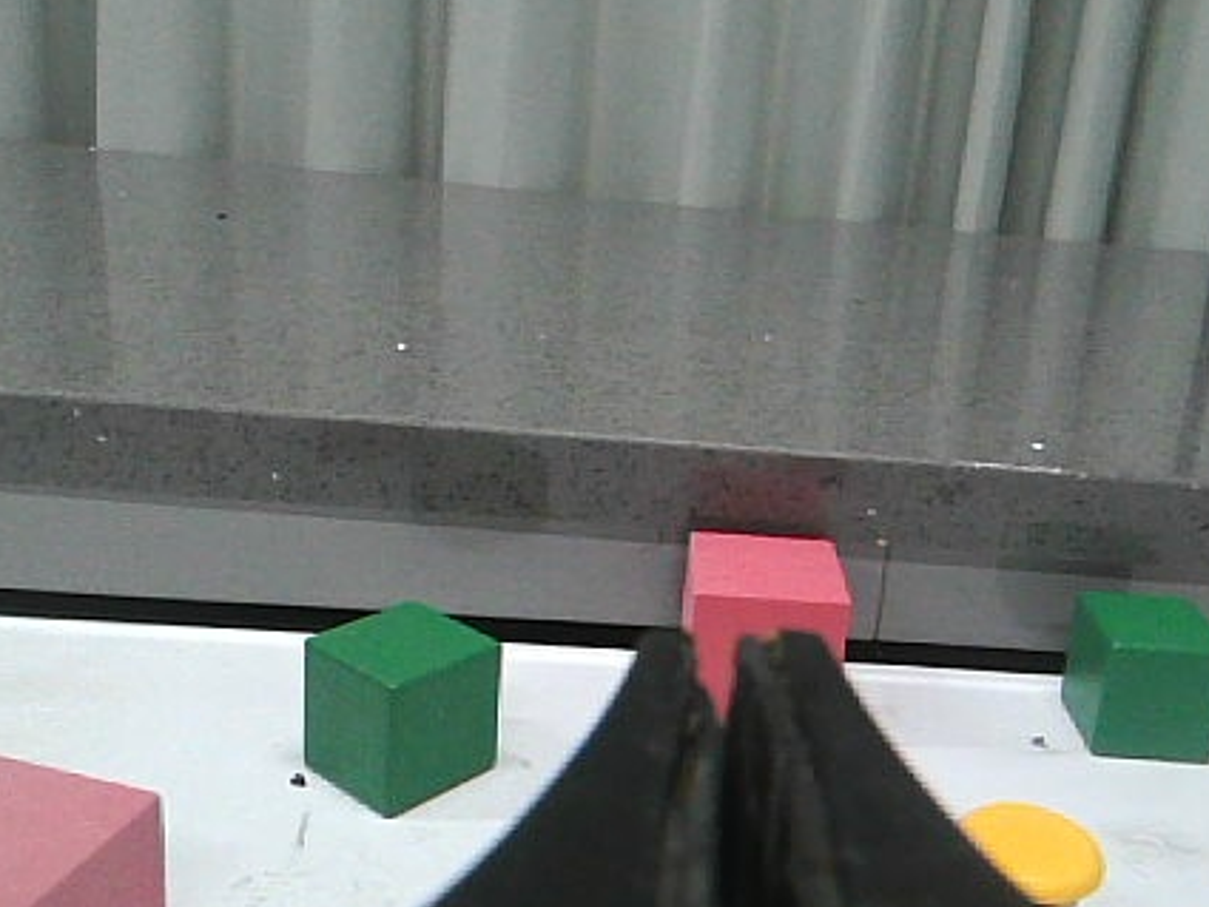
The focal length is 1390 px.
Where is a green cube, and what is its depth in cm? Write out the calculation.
Pixel: (399, 683)
Edge pixels: (402, 604), (402, 811)
Apparent size = 811 - 604 = 207 px
Real size ~ 7.2 cm
Depth = focal length * real size / apparent size = 1390 * 7.2 / 207 = 48.3 cm
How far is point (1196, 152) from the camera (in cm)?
120.0
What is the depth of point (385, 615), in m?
0.50
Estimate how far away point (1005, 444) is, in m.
0.61
